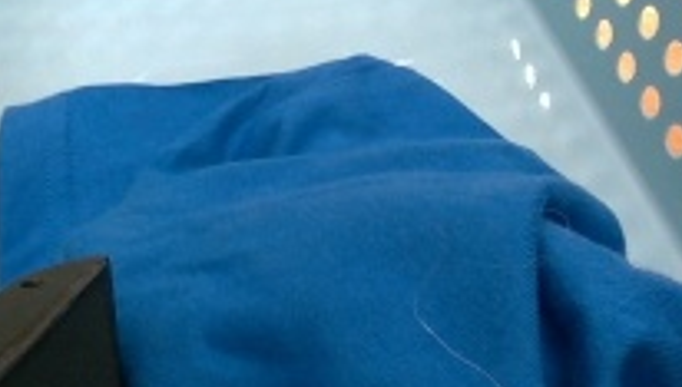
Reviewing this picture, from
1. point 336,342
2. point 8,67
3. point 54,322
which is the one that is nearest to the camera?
point 54,322

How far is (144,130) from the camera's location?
20.2cm

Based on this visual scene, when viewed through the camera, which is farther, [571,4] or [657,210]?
[571,4]

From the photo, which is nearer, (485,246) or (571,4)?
(485,246)

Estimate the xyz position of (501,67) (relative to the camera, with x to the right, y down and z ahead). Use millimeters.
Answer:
(53, -41, 239)

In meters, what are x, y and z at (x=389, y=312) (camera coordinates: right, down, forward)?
(0.006, 0.016, 0.095)

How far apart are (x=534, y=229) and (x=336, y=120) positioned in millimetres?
89

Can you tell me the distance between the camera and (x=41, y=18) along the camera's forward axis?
0.243m

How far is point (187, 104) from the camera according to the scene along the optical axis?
0.692ft

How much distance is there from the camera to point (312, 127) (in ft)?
0.590

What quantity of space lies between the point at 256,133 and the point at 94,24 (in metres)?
0.091

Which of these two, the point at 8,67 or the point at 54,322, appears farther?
the point at 8,67

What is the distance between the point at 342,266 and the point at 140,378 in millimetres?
31

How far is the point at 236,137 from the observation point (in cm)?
18.9

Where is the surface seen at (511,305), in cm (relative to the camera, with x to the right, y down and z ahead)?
(2.2, 1.5, 9.3)

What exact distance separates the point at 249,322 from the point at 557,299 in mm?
42

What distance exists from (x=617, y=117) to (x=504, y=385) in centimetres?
15.0

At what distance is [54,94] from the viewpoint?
0.221 m

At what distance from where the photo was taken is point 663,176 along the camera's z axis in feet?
0.647

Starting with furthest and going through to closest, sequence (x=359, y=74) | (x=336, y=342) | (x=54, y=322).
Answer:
(x=359, y=74) > (x=336, y=342) > (x=54, y=322)

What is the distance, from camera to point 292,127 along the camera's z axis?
7.08 inches

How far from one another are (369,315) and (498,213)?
24 mm

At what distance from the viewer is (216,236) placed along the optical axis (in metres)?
0.101
